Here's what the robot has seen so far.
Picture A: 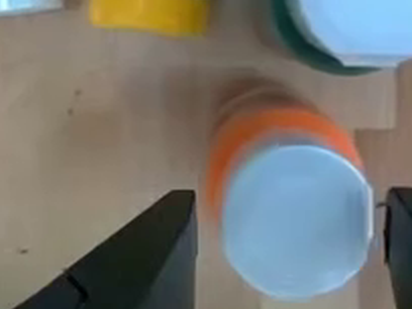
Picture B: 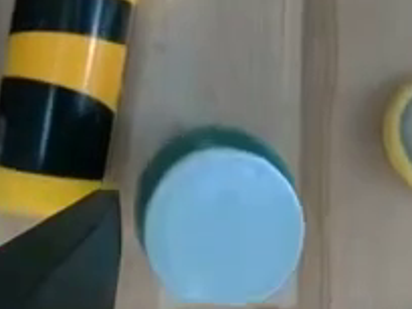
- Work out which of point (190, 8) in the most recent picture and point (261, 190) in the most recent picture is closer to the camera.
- Point (261, 190) in the most recent picture.
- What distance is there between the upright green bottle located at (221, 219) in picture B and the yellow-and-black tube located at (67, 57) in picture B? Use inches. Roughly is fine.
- 3 inches.
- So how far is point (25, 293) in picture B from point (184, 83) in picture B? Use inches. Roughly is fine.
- 6 inches.
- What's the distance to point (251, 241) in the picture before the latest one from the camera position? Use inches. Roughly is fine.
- 4 inches.
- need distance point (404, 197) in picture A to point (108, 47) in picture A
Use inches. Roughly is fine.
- 5 inches.
